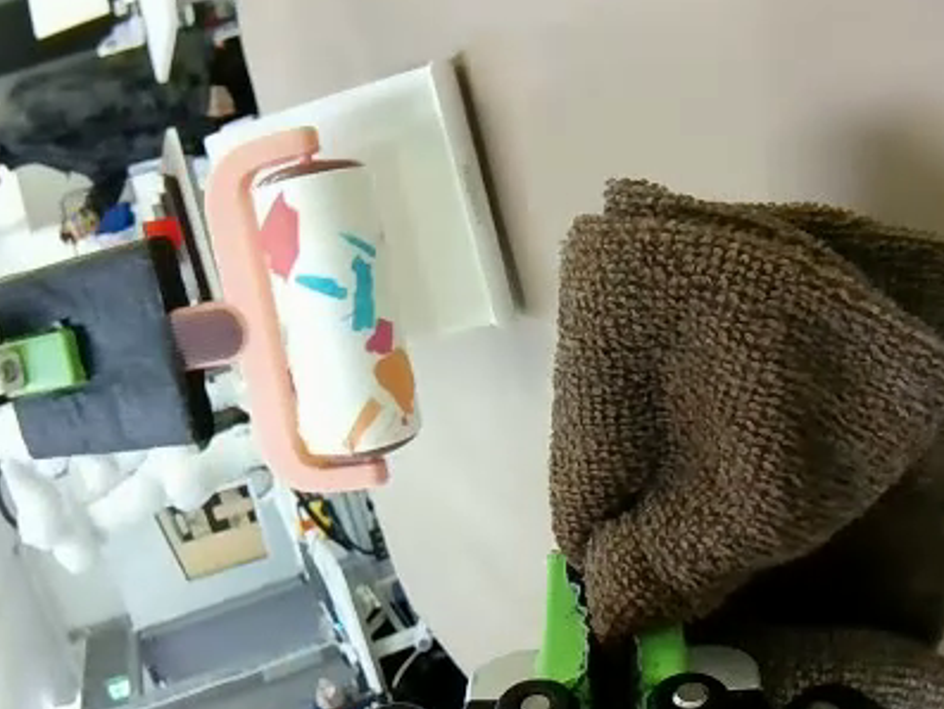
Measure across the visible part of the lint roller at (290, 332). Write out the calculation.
Actual size ≈ 12.7 cm
Endpoints: (258, 142), (318, 491)
Size in pixels = √((318 - 258)² + (491 - 142)²) = 354 px
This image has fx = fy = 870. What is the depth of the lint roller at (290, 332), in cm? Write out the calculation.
Distance = focal length · actual size / size in pixels = 870 · 12.7 / 354 = 31.2 cm
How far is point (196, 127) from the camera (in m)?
2.069
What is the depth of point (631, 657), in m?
0.115
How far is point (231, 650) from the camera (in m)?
5.272
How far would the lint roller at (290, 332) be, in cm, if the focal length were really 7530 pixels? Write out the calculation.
Distance = focal length · actual size / size in pixels = 7530 · 12.7 / 354 = 270.1 cm
